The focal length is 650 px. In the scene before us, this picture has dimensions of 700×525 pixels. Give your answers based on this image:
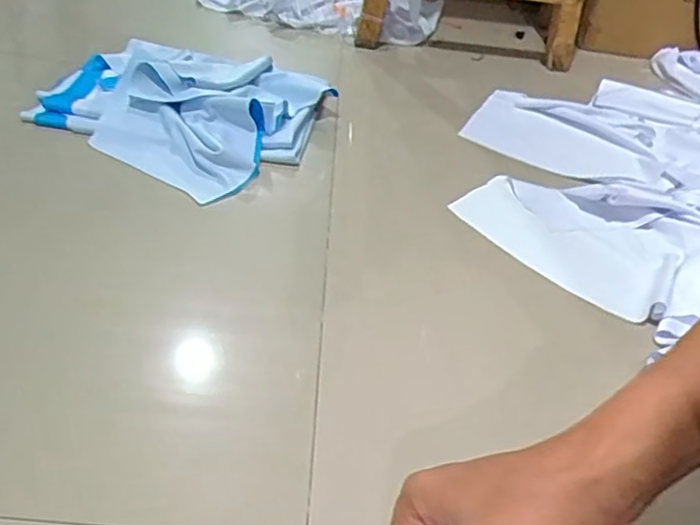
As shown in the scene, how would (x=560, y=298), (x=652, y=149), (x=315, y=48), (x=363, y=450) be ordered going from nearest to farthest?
(x=363, y=450) < (x=560, y=298) < (x=652, y=149) < (x=315, y=48)

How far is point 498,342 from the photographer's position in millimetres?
518

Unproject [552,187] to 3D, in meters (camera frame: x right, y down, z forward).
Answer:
(0.219, -0.081, 0.707)

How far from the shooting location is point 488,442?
443 mm

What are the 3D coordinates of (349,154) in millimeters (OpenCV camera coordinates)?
(-1, -119, 724)

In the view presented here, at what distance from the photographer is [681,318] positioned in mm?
541

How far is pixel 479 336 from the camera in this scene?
1.712 ft

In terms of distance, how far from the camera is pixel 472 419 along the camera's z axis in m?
0.456

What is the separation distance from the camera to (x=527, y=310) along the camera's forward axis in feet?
1.815

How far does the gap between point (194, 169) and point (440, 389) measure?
0.326 meters

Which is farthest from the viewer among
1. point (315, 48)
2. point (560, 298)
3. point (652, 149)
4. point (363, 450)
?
point (315, 48)

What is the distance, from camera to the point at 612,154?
30.96 inches

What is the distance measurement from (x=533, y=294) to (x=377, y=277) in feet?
0.455

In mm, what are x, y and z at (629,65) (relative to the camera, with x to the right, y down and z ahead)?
(461, -326, 1082)

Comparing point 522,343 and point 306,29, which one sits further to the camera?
point 306,29

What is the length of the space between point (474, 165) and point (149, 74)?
0.366m

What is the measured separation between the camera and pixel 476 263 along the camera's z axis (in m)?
0.587

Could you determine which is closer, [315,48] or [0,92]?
[0,92]

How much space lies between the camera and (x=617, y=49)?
43.53 inches

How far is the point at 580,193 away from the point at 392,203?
0.214 m

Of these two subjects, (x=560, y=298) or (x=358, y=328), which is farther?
(x=560, y=298)

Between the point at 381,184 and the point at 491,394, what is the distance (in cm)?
27.6

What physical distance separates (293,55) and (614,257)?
54.1 centimetres
